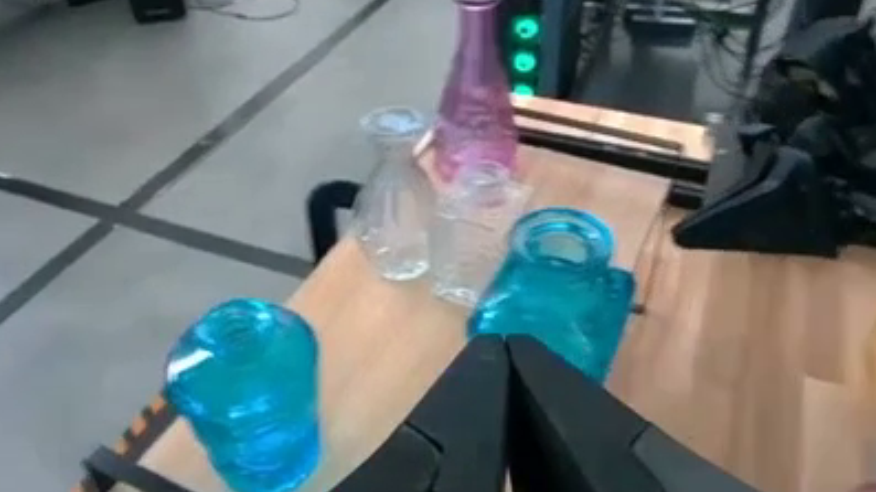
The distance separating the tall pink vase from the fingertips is 446 millimetres.
